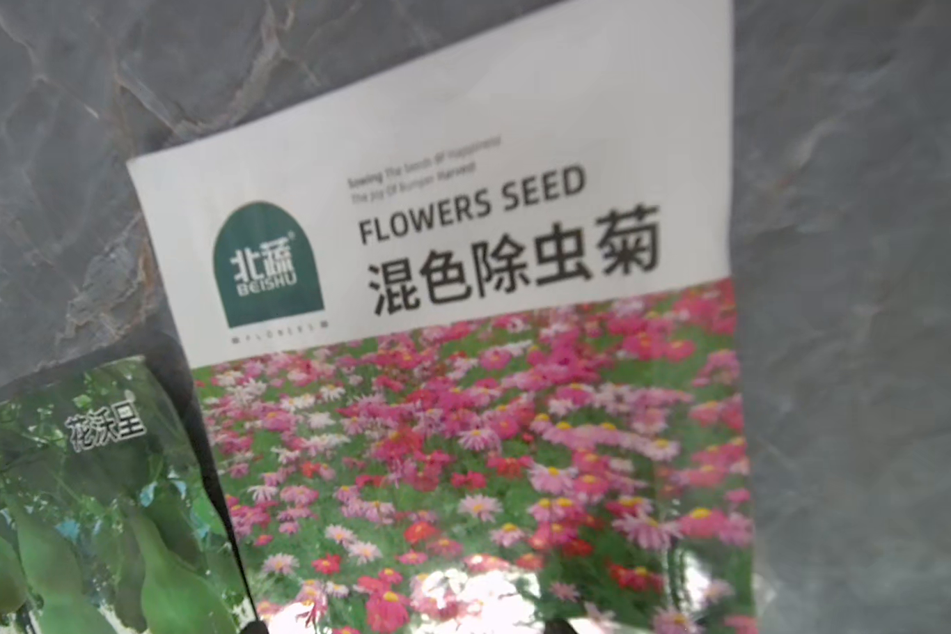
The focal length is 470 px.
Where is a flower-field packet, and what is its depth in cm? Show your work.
Position in the image: (476, 431)
Opposite edges: (198, 399), (740, 377)
Apparent size = sqrt((740 - 198)^2 + (399 - 377)^2) = 542 px
Real size: about 11.5 cm
Distance from the camera = focal length * real size / apparent size = 470 * 11.5 / 542 = 10.0 cm
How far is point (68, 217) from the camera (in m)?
0.114
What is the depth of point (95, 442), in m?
0.128
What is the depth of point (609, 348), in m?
0.085
